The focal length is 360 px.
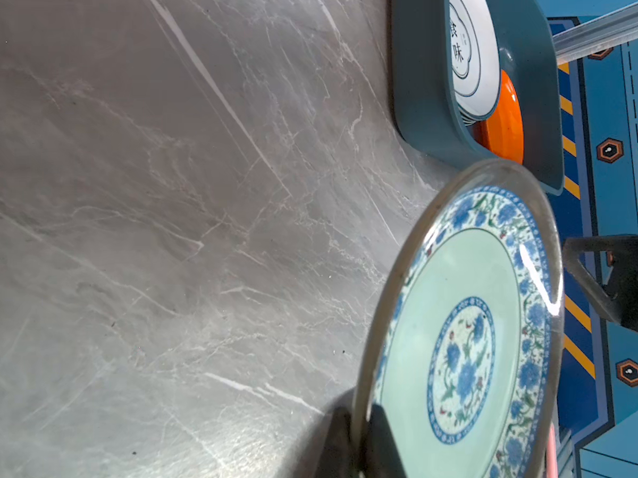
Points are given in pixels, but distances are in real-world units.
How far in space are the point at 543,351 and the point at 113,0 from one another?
268 mm

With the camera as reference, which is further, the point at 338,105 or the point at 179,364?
the point at 338,105

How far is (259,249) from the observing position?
233 millimetres

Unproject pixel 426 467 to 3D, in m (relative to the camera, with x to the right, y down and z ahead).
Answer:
(0.038, 0.075, 0.126)

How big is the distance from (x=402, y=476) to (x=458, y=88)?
0.383 m

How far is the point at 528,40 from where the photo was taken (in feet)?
1.621

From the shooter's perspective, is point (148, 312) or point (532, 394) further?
point (148, 312)

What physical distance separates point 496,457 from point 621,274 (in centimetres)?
18.6

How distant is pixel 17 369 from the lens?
6.30 inches

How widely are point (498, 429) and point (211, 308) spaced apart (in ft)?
0.515

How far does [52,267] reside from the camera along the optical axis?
168 mm

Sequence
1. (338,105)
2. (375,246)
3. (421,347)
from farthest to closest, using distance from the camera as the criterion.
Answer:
(375,246) → (338,105) → (421,347)

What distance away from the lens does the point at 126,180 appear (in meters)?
0.187

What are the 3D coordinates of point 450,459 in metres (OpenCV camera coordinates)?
(0.051, 0.079, 0.135)

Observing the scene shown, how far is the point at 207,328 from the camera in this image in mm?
210

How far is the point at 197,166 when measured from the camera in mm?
210

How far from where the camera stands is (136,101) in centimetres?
19.1

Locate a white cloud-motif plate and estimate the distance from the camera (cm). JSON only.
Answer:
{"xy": [471, 10], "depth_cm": 39.7}
